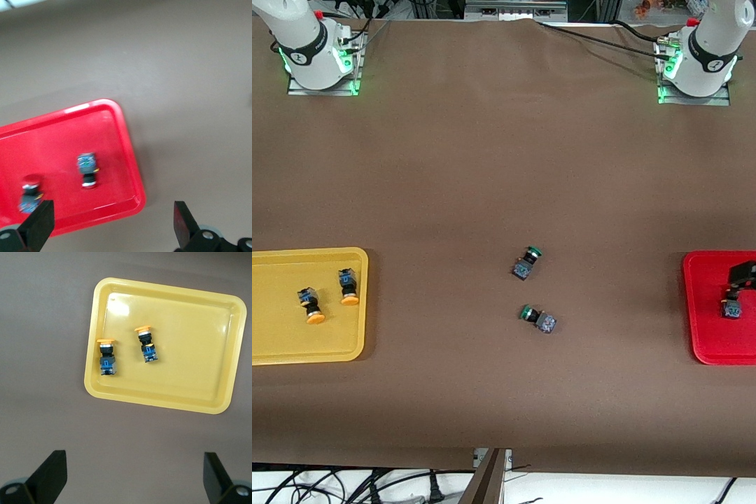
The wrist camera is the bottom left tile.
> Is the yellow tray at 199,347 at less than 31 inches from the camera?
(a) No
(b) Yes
(b) Yes
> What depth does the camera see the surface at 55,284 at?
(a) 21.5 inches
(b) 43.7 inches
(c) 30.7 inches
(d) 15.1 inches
(a) 21.5 inches
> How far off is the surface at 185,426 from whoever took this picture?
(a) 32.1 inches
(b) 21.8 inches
(b) 21.8 inches
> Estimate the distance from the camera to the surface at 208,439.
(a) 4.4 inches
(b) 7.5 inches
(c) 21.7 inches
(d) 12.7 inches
(c) 21.7 inches
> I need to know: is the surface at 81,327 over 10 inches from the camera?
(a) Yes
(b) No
(a) Yes
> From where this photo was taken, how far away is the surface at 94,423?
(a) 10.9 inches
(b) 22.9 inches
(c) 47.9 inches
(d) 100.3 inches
(b) 22.9 inches
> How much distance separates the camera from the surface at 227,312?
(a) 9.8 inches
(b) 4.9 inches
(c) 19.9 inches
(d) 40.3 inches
(c) 19.9 inches
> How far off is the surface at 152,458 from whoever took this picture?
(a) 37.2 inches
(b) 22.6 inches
(b) 22.6 inches
